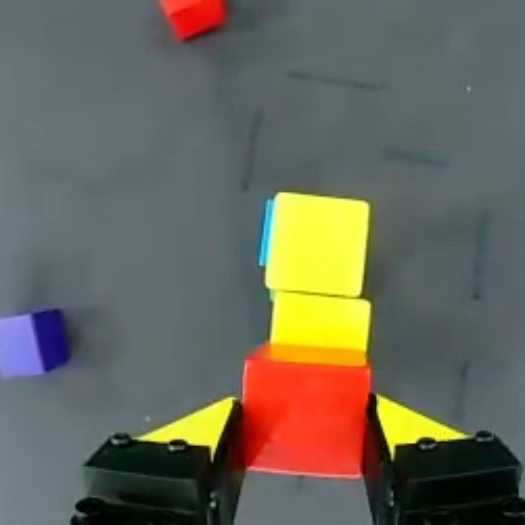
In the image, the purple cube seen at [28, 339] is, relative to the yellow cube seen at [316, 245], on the left.
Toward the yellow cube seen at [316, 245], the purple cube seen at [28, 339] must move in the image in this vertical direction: up.
